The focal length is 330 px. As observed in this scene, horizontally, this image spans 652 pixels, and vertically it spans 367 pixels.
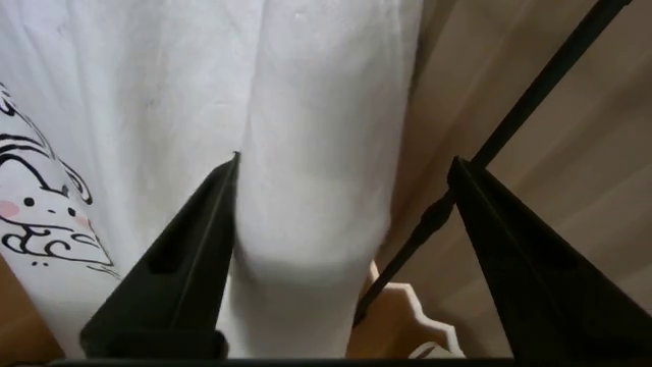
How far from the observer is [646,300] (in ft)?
2.444

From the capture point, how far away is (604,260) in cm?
76.5

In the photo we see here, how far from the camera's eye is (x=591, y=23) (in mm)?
274

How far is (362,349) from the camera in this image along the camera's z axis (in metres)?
1.079

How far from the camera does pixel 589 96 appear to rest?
58.8 centimetres

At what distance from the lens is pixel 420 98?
83.1cm

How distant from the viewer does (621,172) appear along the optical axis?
0.628m

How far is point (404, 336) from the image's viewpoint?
1134 mm
